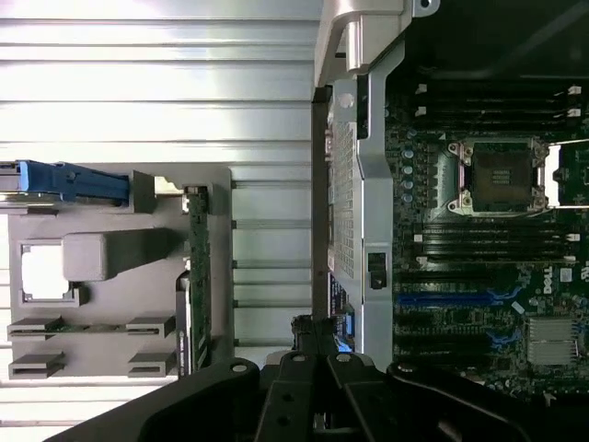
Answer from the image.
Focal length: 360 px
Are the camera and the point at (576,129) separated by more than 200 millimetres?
Yep
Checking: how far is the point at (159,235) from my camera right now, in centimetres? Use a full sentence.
The point at (159,235) sits 33.4 centimetres from the camera.
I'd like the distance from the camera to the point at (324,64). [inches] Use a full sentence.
From the lens, the point at (324,64) is about 10.1 inches away.
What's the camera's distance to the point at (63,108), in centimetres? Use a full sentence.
Along the camera's viewing axis, the point at (63,108) is 35.5 centimetres out.
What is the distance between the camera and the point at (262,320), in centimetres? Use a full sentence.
From the lens, the point at (262,320) is about 36.1 centimetres away.
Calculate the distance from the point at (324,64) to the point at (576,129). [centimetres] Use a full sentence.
As the crow flies, the point at (324,64) to the point at (576,129) is 26.5 centimetres.
